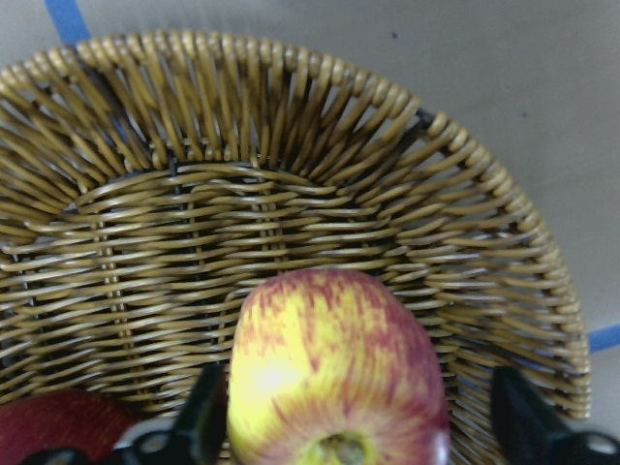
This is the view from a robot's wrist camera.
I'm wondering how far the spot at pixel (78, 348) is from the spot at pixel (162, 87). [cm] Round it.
about 11 centimeters
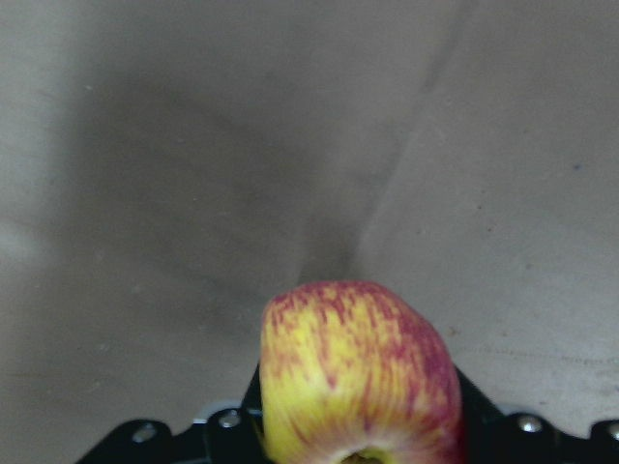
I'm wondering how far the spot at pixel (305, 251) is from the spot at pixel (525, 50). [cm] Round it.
about 10 centimeters
